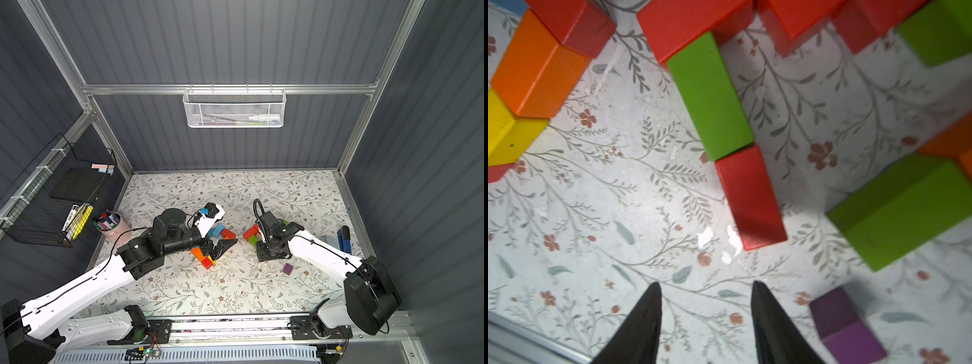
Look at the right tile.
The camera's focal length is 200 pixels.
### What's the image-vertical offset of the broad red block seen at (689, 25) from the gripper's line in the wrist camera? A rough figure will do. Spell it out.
Eleven centimetres up

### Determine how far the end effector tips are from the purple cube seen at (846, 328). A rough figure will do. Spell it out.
Ten centimetres

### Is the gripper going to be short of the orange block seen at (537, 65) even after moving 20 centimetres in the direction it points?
No

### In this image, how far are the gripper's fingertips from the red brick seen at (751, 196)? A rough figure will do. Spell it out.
Six centimetres

